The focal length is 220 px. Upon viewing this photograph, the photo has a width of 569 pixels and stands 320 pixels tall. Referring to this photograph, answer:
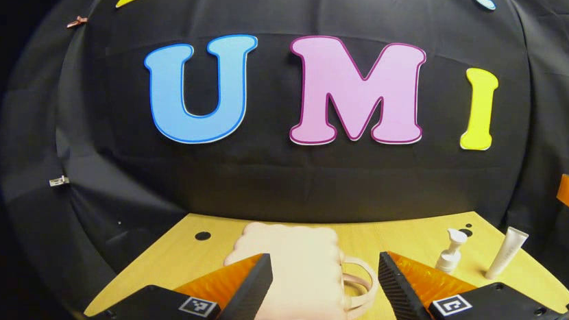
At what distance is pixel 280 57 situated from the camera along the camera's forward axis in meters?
0.500

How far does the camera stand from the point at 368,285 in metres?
0.366

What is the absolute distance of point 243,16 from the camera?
473 millimetres

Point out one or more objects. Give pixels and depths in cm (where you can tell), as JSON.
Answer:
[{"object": "pump bottle", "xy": [452, 251], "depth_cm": 27.3}, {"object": "closed suitcase", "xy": [297, 281]}]

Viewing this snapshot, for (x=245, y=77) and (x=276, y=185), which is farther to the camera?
(x=276, y=185)

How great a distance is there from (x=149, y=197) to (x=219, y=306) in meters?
0.795

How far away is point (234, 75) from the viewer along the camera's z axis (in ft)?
1.694

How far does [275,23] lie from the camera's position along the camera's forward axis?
0.474 meters

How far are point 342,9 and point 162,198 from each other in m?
0.882

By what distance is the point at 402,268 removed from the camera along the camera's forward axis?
100 millimetres

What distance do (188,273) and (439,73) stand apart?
915 mm

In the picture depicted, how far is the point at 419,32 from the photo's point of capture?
442 millimetres

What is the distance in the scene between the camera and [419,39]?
17.63 inches

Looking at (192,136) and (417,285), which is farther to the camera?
(192,136)

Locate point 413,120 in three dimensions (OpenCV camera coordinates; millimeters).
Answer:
(338, -120, 512)

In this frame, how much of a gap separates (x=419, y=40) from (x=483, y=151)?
459 millimetres

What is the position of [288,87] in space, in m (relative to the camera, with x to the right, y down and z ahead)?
(0.004, -0.203, 0.524)
